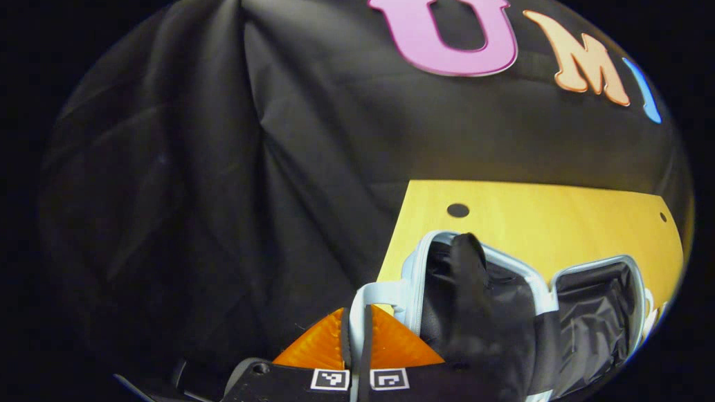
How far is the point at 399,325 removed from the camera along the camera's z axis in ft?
0.34

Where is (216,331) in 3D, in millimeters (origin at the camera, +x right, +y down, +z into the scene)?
(-434, 435, 456)

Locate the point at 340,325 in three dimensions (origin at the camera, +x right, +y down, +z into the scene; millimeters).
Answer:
(-10, 78, 104)

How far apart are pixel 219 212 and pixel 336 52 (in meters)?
0.49

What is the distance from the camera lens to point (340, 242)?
0.71m

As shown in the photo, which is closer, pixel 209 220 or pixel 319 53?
pixel 319 53

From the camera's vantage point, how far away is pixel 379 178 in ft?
1.75

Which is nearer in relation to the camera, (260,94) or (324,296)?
(260,94)

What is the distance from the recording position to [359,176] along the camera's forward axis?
1.796 ft

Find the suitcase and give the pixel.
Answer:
(527,309)

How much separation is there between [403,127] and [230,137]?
0.41 meters

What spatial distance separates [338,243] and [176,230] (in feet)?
1.63

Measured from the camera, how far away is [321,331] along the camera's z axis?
9.7cm

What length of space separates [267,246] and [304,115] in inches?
16.78

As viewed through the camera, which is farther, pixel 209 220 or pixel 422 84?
pixel 209 220

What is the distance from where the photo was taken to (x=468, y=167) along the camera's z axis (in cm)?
42.4

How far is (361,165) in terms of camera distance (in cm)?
51.8

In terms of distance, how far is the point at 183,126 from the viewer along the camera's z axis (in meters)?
0.38
